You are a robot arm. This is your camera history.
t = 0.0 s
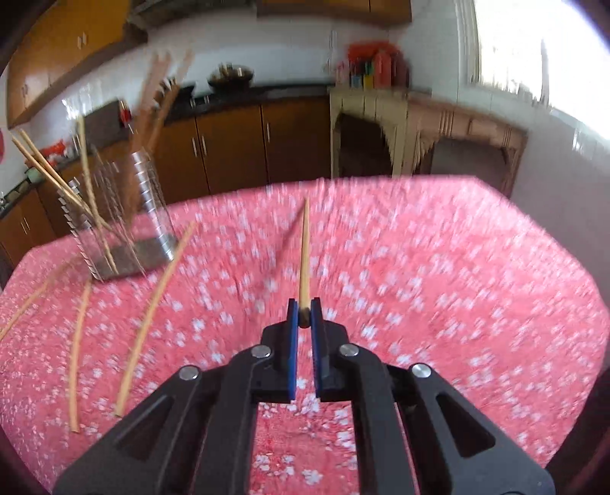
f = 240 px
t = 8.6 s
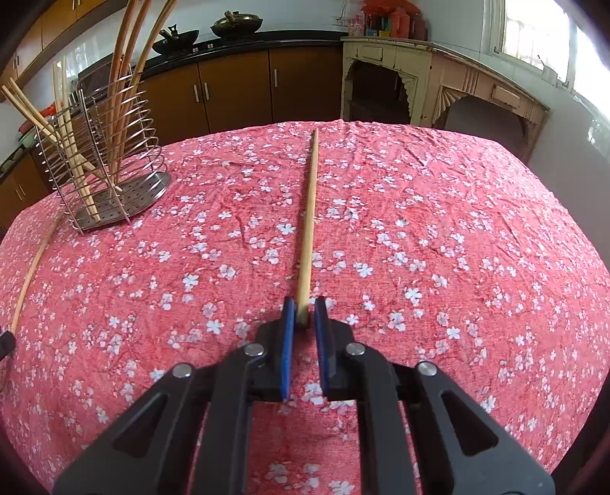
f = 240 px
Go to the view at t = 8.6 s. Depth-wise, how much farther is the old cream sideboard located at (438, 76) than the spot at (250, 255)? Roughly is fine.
It's 268 mm farther away.
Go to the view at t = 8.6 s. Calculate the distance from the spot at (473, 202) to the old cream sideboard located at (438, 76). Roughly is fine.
My estimate is 496 mm.
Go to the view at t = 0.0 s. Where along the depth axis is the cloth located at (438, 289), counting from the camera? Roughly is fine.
Its depth is about 198 mm.
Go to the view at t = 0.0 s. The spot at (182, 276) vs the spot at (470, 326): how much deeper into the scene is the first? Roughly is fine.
I'd say 63 mm.
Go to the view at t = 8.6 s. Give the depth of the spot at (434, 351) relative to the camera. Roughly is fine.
The camera is 106 mm from the spot at (434, 351).
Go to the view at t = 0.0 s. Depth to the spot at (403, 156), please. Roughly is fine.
It's roughly 618 mm from the lens.
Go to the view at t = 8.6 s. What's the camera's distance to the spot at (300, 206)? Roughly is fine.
About 181 mm from the camera.
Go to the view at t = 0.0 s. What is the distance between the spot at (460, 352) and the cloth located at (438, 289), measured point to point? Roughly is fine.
My estimate is 71 mm.
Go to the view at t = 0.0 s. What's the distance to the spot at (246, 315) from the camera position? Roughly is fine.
Estimated at 185 mm.
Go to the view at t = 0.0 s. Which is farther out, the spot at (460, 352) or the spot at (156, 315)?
The spot at (156, 315), it's more distant.
